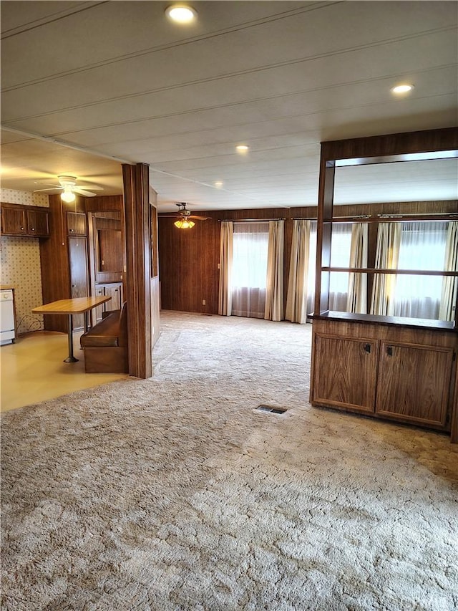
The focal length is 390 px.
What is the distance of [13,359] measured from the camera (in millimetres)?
5426

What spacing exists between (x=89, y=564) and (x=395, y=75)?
9.52 feet

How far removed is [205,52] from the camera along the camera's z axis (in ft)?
6.10

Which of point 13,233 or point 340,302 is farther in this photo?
point 340,302

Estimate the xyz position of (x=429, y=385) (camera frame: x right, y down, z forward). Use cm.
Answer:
(168, 67, 329)

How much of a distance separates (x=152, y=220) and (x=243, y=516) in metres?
4.63

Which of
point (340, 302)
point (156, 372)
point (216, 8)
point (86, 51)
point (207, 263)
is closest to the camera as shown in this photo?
point (216, 8)

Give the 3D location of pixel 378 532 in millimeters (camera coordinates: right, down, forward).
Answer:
(797, 1212, 2094)

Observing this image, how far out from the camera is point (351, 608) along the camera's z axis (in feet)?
5.34

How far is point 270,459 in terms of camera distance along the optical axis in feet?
9.32

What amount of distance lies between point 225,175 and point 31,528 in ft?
13.4

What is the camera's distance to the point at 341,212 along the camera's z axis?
7723 millimetres

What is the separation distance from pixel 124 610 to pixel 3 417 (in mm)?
2467

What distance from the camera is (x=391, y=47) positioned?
180 cm

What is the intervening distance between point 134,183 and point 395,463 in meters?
3.69

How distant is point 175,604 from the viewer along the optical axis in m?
1.64

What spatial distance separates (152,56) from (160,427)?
105 inches

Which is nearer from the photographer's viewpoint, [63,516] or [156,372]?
[63,516]

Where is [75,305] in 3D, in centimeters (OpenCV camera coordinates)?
(-212, 0, 541)

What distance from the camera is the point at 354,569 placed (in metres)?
1.84

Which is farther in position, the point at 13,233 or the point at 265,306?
the point at 265,306

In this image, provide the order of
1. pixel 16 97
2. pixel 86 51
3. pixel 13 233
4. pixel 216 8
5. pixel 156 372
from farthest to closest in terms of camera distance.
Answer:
pixel 13 233, pixel 156 372, pixel 16 97, pixel 86 51, pixel 216 8

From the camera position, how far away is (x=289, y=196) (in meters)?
6.66
